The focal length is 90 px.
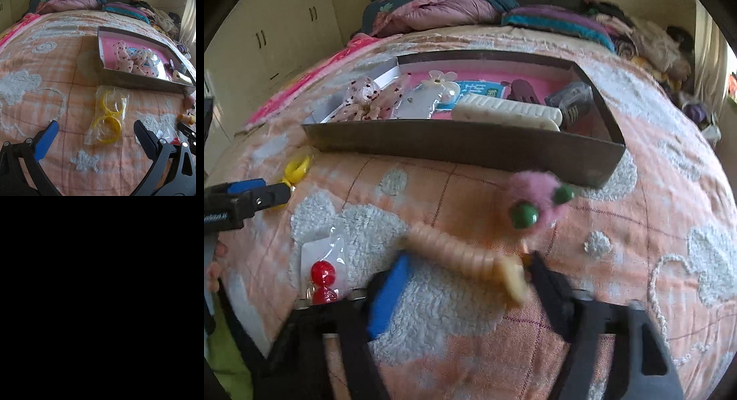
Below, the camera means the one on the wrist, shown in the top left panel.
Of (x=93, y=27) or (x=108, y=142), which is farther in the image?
(x=93, y=27)

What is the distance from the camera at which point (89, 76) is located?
15.8 cm

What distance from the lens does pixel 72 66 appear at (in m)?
0.166

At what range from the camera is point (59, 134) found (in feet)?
0.346

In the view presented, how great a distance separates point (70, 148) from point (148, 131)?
0.305ft

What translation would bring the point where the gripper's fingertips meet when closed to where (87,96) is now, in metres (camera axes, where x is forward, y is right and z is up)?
(0.006, -0.012, 0.035)

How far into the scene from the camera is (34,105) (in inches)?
4.60

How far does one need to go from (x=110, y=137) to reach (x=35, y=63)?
0.683 ft

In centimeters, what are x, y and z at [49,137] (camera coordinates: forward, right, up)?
(8.4, -5.1, -4.2)

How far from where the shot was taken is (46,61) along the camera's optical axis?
16.9 centimetres

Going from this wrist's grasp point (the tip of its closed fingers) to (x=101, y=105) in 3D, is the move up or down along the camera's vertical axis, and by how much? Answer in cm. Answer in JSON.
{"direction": "up", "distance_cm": 2.3}

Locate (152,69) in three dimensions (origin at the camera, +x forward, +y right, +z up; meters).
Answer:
(0.168, 0.117, 0.061)

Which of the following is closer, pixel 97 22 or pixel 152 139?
pixel 152 139

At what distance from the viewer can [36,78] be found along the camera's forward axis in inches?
5.58

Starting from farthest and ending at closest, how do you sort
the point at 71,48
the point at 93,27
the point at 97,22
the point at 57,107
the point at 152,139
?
the point at 97,22 → the point at 93,27 → the point at 71,48 → the point at 57,107 → the point at 152,139

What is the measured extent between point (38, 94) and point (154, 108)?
0.646 ft

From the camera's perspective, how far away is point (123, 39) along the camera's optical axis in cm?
26.4

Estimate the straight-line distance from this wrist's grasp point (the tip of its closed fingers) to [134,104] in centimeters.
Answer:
6.6

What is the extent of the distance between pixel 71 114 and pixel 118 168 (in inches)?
3.92

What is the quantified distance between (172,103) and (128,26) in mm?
497

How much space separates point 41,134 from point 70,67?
13.2cm

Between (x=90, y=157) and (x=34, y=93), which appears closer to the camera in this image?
(x=90, y=157)

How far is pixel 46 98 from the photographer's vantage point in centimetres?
12.6

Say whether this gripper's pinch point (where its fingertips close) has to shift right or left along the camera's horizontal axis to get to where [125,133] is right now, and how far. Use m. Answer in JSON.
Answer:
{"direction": "right", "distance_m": 0.043}

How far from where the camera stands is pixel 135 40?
266 millimetres

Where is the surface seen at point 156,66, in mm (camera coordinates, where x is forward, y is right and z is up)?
(171, 133, 70)

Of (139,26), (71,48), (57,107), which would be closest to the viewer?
(57,107)
